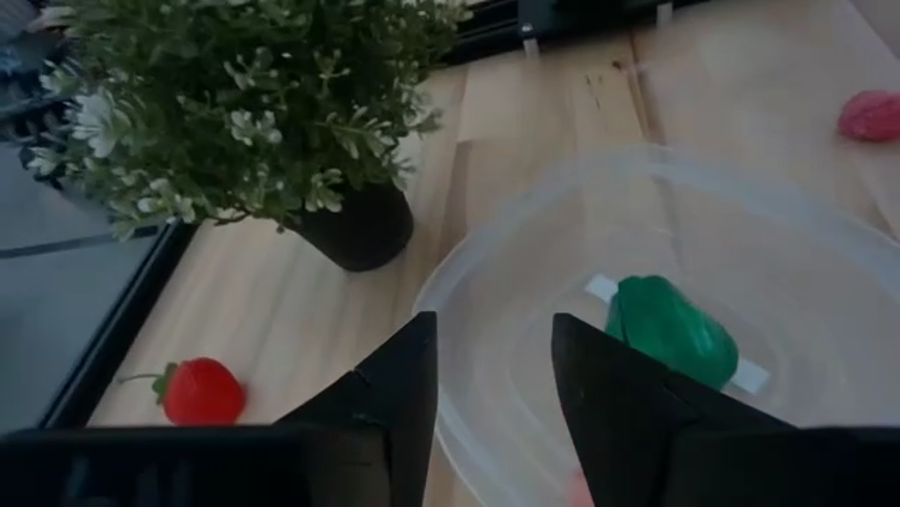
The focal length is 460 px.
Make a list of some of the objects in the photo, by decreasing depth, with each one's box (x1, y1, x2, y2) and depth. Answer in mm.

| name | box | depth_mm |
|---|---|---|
| red strawberry | [121, 358, 246, 425] | 261 |
| clear plastic bowl | [416, 148, 900, 507] | 208 |
| potted plant | [32, 0, 461, 270] | 188 |

